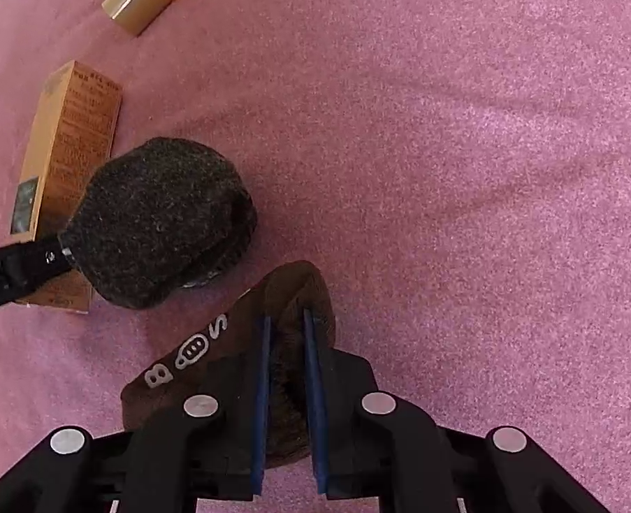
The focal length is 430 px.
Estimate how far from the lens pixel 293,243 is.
15.5 centimeters
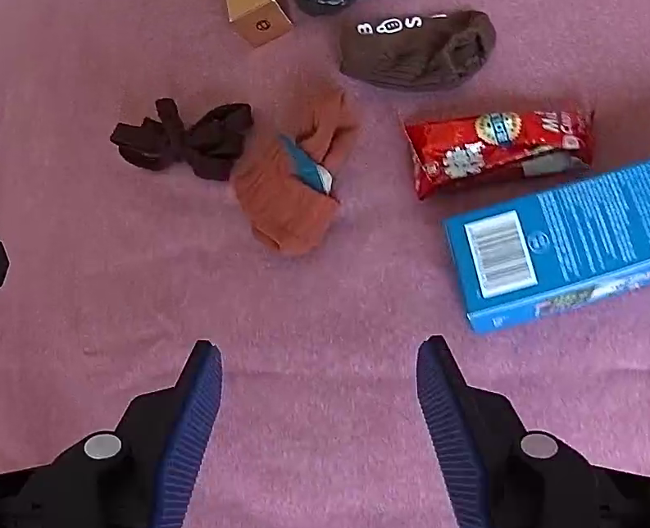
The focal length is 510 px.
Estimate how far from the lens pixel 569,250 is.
18.8 centimeters
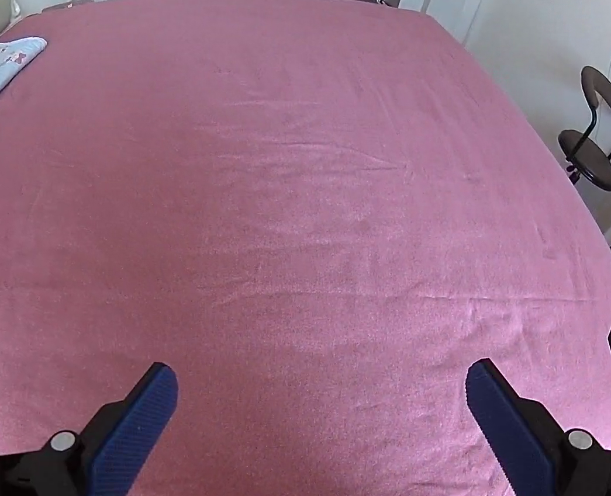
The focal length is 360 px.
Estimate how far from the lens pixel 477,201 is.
65.0 centimeters
